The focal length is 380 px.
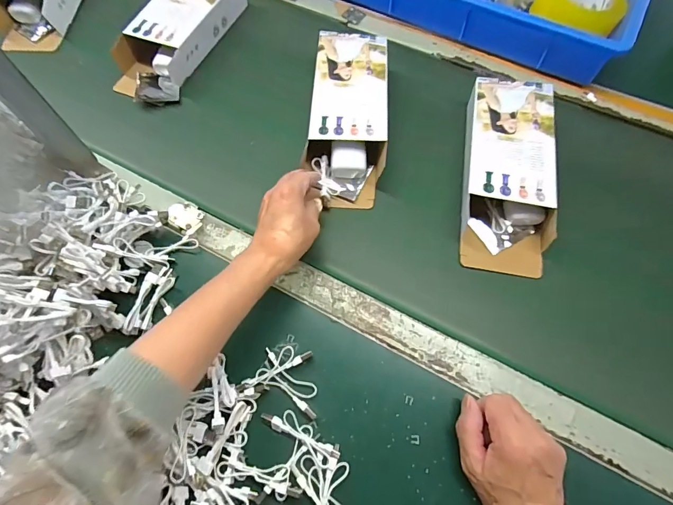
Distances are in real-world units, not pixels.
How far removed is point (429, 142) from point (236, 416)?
0.413m

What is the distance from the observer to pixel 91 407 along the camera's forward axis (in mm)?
251

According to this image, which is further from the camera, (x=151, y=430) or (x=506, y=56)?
(x=506, y=56)

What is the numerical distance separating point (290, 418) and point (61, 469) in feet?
0.620

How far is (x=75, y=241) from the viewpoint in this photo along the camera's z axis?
15.16 inches

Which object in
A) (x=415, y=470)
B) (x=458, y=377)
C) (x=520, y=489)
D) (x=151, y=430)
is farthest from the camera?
(x=458, y=377)

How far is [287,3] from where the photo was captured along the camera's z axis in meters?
0.639

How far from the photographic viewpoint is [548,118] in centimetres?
46.8

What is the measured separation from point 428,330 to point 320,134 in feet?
0.878

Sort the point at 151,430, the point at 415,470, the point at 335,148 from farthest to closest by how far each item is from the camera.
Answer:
1. the point at 335,148
2. the point at 415,470
3. the point at 151,430

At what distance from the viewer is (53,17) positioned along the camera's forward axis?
604 millimetres

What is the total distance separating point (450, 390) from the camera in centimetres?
38.0

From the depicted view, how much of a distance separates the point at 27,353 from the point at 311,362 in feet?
0.857

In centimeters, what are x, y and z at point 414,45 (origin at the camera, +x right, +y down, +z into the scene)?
(12.3, -32.7, 59.8)

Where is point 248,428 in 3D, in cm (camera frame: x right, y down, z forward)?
(-8.6, 17.1, 36.8)

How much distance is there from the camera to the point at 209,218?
0.474 metres

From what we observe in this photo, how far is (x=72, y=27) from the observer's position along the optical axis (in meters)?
0.628

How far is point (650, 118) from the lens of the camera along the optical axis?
1.728ft

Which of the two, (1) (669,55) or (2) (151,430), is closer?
(2) (151,430)

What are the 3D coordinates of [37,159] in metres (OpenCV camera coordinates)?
(-0.374, -0.116, 0.473)

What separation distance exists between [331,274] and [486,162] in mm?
224

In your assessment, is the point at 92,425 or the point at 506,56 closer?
the point at 92,425

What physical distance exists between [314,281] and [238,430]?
0.560 feet
